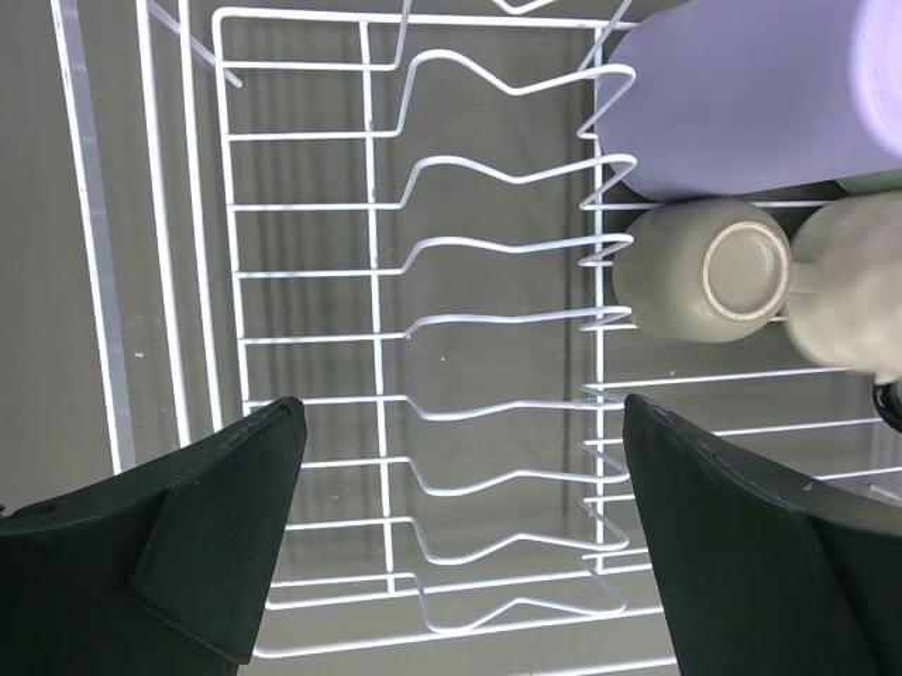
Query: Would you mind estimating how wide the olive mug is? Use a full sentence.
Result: The physical width of the olive mug comes out to 74 mm.
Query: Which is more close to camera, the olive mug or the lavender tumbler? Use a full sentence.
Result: Of the olive mug and the lavender tumbler, the shallower in depth is the lavender tumbler.
